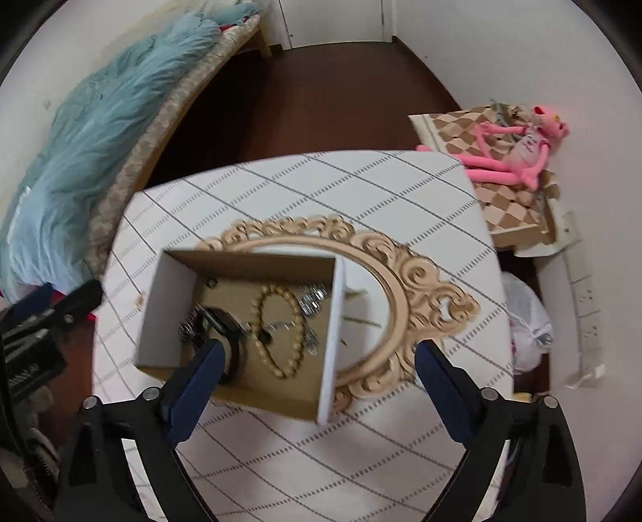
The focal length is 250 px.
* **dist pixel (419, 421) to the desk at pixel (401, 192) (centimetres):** 24.8
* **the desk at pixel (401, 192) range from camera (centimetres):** 27.2
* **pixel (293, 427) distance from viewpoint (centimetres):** 20.2
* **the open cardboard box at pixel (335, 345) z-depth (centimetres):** 15.8
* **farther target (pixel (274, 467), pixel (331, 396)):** pixel (274, 467)
